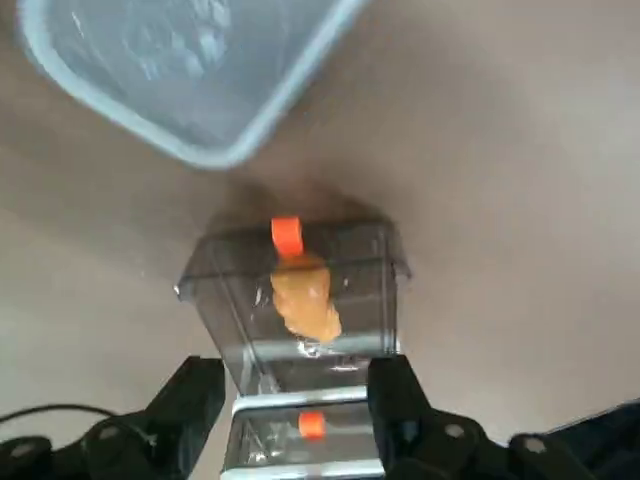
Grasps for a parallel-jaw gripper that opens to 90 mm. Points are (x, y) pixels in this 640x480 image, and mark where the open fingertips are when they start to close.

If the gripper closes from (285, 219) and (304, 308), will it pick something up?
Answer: No

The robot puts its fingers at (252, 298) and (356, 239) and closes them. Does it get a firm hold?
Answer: Yes

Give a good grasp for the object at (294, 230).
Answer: [[240, 258], [365, 284]]

